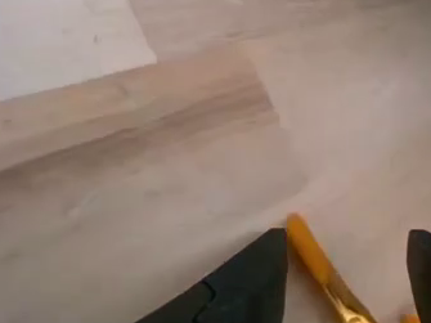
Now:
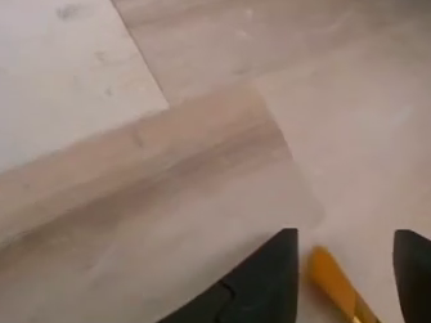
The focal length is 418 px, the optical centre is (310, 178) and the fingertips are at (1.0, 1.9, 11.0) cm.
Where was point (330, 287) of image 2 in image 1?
[305, 254]
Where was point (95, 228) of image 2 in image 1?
[77, 172]
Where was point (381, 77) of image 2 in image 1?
[370, 57]
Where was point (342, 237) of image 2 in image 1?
[322, 207]
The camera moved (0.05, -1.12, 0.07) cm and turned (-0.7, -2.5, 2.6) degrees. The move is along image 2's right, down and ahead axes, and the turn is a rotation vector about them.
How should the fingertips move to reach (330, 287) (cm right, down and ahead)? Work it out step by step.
Match in image 1: (305, 254)
Lens distortion: small
Corrected for the turn = (305, 254) rotated by (0.7, 2.5, -2.6) degrees = (327, 249)
Disparity in y = 249 - 287 = -38 px
Pixels from centre = 249 - 178 = 71 px
Depth = (focal length * move down - pixels from centre * move ahead) / disparity = (418 * (-1.12) - 71 * 0.07) / (-38) = (-468.16 - 4.97) / (-38) = -473.13 / (-38) = 12.5 cm
Right of the camera = (x - centre x) * depth / focal length = (330 - 310) * 12.5 / 418 = 0.6 cm
Down from the camera = (y - centre y) * depth / focal length = (287 - 178) * 12.5 / 418 = 3.3 cm
Offset = (right, down, depth) - fingertips = (0.6, 3.3, 12.5) - (1.0, 1.9, 11.0) = (-0.4, 1.4, 1.5) cm
If I closed now, would that point be between the fingertips? maybe
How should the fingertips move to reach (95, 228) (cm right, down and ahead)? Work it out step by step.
Match in image 1: (77, 172)
Lens distortion: small
Corrected for the turn = (77, 172) rotated by (0.7, 2.5, -2.6) degrees = (100, 177)
Disparity in y = 177 - 228 = -51 px
Pixels from centre = 177 - 178 = -1 px
Depth = (focal length * move down - pixels from centre * move ahead) / disparity = (418 * (-1.12) - (-1) * 0.07) / (-51) = (-468.16 - (-0.07)) / (-51) = -468.09 / (-51) = 9.2 cm
Right of the camera = (x - centre x) * depth / focal length = (95 - 310) * 9.2 / 418 = -4.7 cm
Down from the camera = (y - centre y) * depth / focal length = (228 - 178) * 9.2 / 418 = 1.1 cm
Offset = (right, down, depth) - fingertips = (-4.7, 1.1, 9.2) - (1.0, 1.9, 11.0) = (-5.7, -0.8, -1.8) cm
If I closed now, would that point be between the fingertips? no
